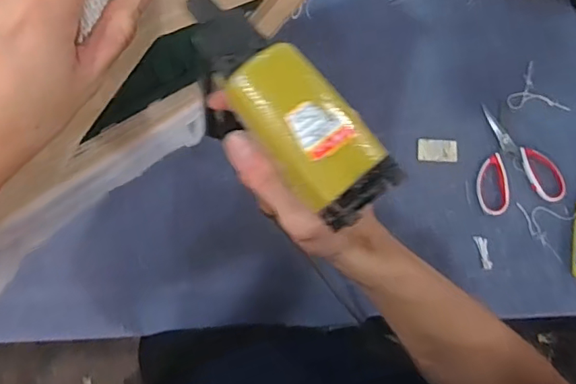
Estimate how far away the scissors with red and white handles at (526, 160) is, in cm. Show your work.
Edges: (486, 106), (486, 214)
Physical span ≈ 17.1 cm
Span in pixels = 214 - 106 = 108 px
Focal length ≈ 520 px
Depth = focal length · physical span / span in pixels = 520 · 17.1 / 108 = 82.3 cm
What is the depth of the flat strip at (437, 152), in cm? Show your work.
Edges: (417, 150), (458, 152)
Physical span ≈ 6.6 cm
Span in pixels = √((458 - 417)² + (152 - 150)²) = 41 px
Depth = focal length · physical span / span in pixels = 520 · 6.6 / 41 = 83.7 cm
